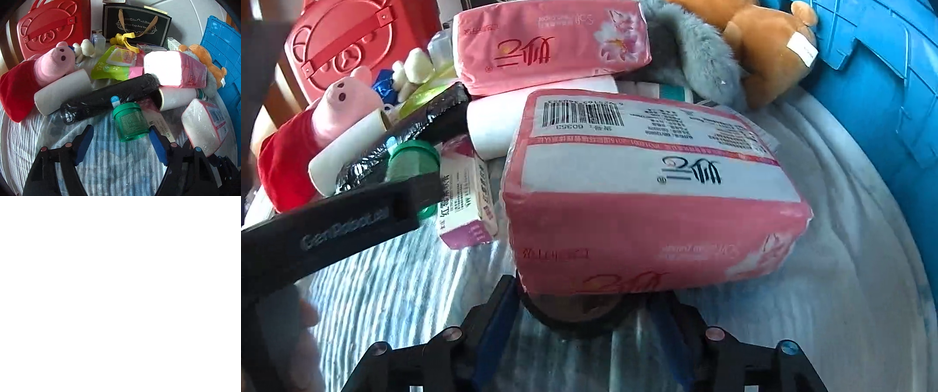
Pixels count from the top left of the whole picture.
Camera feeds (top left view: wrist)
Question: In the actual world, the surface at column 115, row 80 is how far from the surface at column 77, row 97, in mm?
Answer: ~87 millimeters

Question: In the actual world, the green jar seen at column 130, row 120 is how far from the surface at column 152, row 63, in mm?
Answer: ~98 millimeters

Question: In the actual world, the surface at column 92, row 25 is how far from the surface at column 187, row 99, in mm?
Answer: ~436 millimeters

Question: In the actual world, the surface at column 108, row 137 is how far from the surface at column 172, row 113, in mm?
Answer: ~129 millimeters

Question: Quick one: depth of the green jar seen at column 130, row 120, in mm?
Answer: ~108 millimeters

